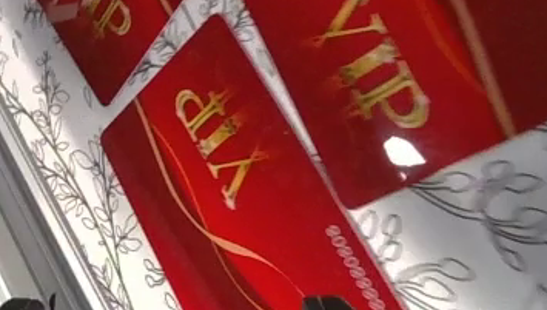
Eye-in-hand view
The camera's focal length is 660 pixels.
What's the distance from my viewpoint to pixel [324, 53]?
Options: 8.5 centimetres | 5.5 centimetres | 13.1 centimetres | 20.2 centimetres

13.1 centimetres

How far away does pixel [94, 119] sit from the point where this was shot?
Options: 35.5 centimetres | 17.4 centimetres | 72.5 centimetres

17.4 centimetres

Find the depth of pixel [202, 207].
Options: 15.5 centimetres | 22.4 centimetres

15.5 centimetres

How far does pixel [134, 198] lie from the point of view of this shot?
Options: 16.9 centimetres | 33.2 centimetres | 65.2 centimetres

16.9 centimetres

